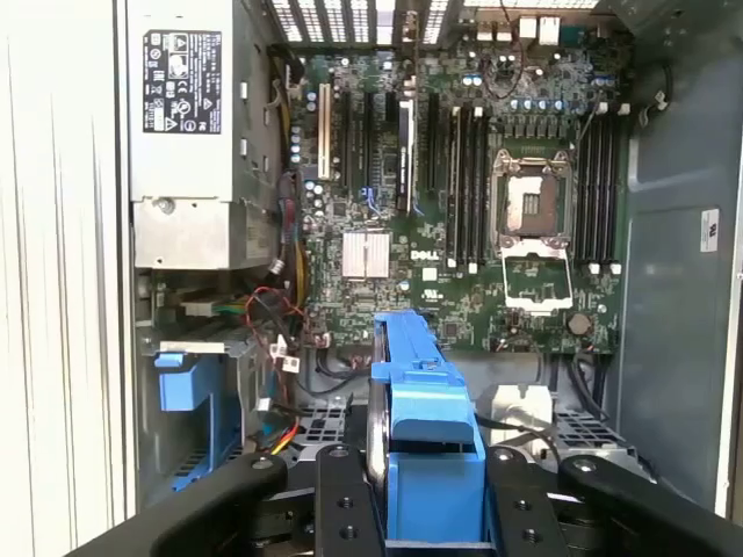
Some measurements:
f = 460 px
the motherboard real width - 0.308 m
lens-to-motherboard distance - 0.437 m
